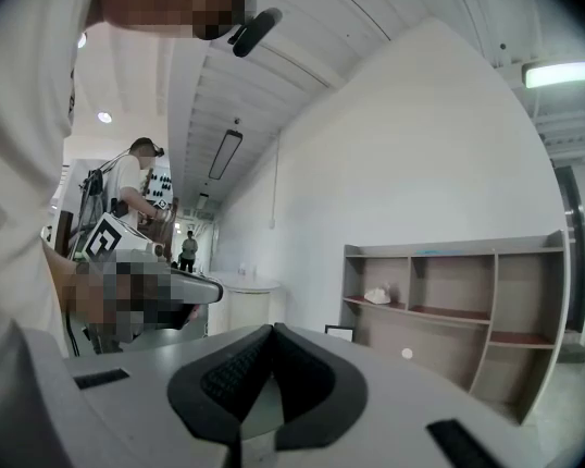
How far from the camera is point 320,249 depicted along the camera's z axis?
1.127 m

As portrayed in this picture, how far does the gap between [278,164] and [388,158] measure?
1283 millimetres

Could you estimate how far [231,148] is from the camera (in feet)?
5.791

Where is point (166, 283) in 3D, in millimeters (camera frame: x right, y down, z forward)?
(-147, 57, 157)

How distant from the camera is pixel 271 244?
5.560ft

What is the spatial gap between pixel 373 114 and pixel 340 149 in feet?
1.045

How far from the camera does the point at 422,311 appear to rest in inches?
19.17

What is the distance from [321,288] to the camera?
41.76 inches

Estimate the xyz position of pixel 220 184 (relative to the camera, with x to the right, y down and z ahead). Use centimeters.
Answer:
(-157.5, -111.3, 337.1)

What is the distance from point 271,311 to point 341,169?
1390 millimetres

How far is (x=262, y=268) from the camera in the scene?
1.789 metres

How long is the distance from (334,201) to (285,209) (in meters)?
0.598

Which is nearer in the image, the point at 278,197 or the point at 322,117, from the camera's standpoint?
the point at 322,117

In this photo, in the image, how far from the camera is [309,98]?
4.855 ft

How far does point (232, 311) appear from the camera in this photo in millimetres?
1029

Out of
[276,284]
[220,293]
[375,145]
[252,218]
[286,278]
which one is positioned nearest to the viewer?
[220,293]

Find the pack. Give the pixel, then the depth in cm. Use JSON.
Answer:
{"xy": [375, 295], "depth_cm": 65.0}
